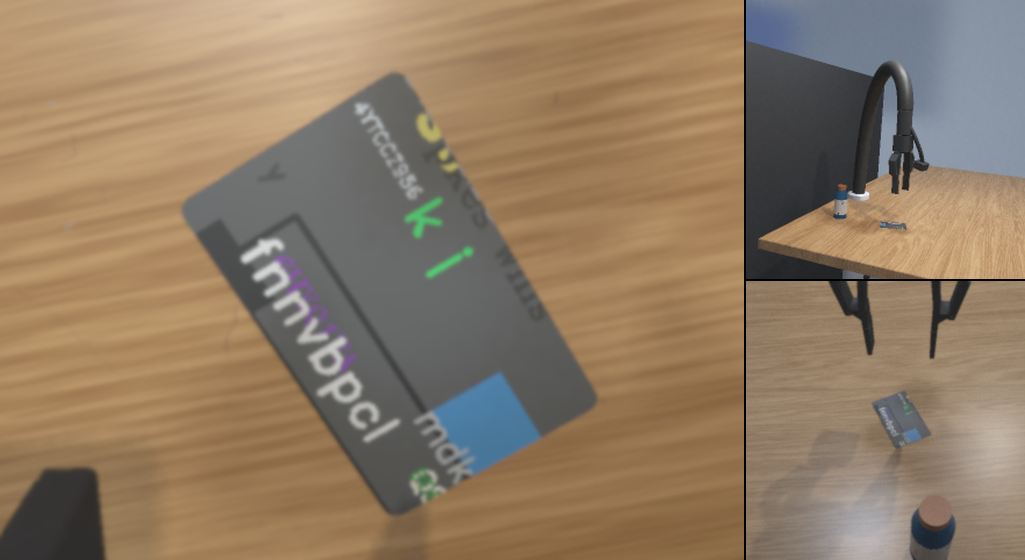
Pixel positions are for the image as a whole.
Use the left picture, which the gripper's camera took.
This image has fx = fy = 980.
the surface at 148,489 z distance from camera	9 inches
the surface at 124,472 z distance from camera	9 inches
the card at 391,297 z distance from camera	8 inches
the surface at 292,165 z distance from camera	8 inches
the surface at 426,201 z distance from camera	8 inches
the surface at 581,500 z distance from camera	9 inches
